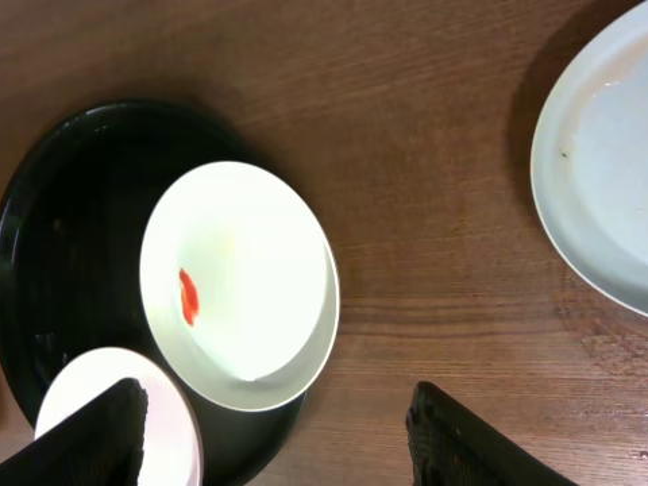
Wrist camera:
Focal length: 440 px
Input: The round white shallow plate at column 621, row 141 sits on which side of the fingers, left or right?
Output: Right.
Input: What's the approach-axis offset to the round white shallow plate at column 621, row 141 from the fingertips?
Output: 18.7 centimetres.
